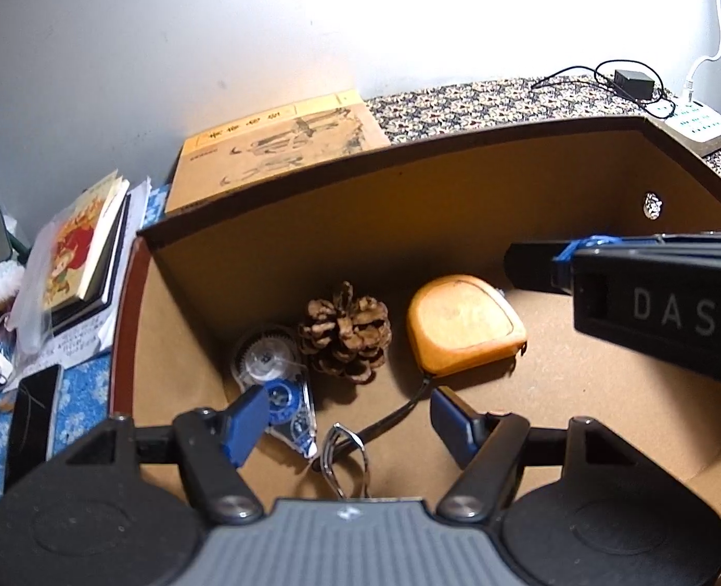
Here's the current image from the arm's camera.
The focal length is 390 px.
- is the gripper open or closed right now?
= it's open
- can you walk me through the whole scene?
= a black gripper with blue finger pads is reaching into an open cardboard box that holds a pine cone, an orange tape measure, a clear and blue correction tape and a looped metal item. around the box there are books and a phone on a blue patterned surface, plus a flat tan box or book behind it. at the back right there's a patterned cloth with a black cable and a white power strip.
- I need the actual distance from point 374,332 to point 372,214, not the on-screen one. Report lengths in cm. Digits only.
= 6.1
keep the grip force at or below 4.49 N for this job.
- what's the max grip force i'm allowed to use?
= the grip force limit is 4.49 N.
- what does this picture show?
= a robot gripper hovering over a brown box with a pine cone, a tape measure and a few other small items inside.
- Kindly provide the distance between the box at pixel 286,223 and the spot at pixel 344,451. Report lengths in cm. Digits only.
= 12.0
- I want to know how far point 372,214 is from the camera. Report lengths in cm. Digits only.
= 19.6
